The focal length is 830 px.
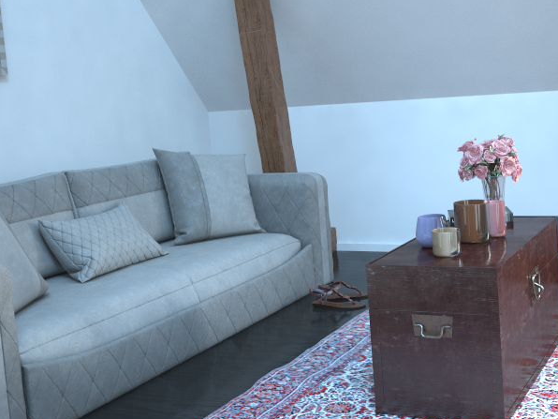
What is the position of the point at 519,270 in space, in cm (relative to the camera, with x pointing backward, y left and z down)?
(-264, -78, 20)

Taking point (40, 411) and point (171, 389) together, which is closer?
point (40, 411)

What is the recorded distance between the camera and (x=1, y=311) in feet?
8.53

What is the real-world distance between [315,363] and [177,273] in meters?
0.72

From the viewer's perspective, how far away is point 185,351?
134 inches

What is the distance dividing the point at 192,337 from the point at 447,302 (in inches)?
50.9

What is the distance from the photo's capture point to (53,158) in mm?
4545

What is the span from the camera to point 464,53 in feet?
15.0

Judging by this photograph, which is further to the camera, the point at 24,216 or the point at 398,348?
the point at 24,216

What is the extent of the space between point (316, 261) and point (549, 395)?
6.11ft

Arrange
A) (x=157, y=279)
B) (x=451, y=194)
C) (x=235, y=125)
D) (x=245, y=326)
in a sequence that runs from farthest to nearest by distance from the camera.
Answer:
(x=235, y=125) → (x=451, y=194) → (x=245, y=326) → (x=157, y=279)

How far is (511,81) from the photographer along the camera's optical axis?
4.62m

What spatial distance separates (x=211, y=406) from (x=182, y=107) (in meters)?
2.96

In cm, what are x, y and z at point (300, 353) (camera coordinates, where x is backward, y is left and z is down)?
(-337, -9, 58)

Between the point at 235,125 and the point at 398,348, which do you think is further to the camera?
the point at 235,125

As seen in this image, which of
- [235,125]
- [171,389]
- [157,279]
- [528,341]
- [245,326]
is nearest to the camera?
[528,341]

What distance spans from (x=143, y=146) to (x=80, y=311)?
7.43 feet

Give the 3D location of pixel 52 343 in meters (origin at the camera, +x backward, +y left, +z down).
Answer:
(-2.86, 0.75, 0.44)

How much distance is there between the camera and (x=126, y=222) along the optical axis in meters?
3.77

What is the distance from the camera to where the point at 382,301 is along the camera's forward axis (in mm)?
2607

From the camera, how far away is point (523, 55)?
4451mm

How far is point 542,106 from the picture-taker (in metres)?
4.62

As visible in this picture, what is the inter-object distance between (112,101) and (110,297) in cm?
201
